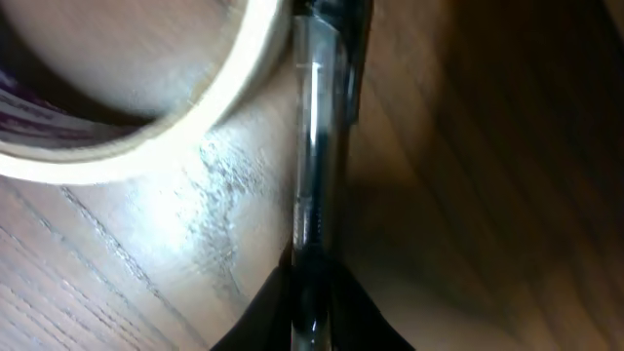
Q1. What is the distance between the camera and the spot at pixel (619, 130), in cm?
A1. Somewhere near 7.5 cm.

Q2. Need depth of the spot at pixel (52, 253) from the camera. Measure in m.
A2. Approximately 0.096 m.

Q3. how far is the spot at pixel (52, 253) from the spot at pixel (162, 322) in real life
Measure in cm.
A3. 3.9 cm or so.

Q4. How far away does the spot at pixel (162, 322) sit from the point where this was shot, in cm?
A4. It's roughly 10.3 cm from the lens.

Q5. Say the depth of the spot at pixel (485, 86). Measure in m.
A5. About 0.073 m.

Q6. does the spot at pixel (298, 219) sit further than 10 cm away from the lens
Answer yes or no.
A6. no

